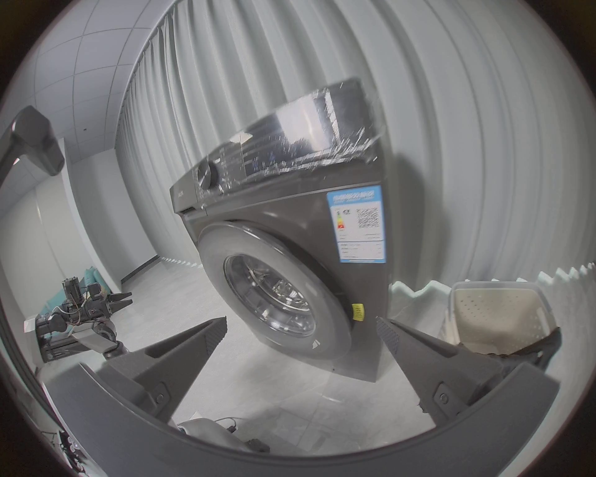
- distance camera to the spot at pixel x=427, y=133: 44.4 cm
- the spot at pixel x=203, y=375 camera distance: 62.3 cm
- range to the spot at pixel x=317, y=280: 23.9 cm
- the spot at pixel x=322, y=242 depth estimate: 24.7 cm
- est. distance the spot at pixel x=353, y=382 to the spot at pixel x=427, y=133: 101.0 cm
